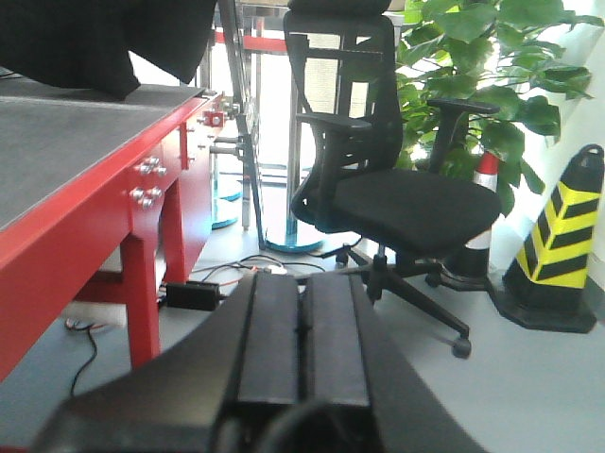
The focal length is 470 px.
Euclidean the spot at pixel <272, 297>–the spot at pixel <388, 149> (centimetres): 158
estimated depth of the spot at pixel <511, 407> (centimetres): 124
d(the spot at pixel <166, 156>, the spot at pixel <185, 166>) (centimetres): 11
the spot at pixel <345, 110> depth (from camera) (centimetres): 169
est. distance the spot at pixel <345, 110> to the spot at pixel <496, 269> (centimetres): 88
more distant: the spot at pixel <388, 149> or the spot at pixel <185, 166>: spot at pixel <388, 149>
